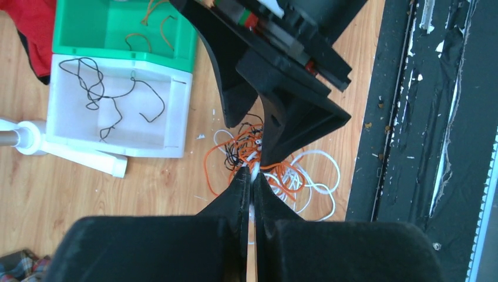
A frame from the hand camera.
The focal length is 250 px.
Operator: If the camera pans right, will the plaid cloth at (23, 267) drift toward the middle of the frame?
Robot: no
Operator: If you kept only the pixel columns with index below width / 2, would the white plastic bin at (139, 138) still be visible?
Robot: yes
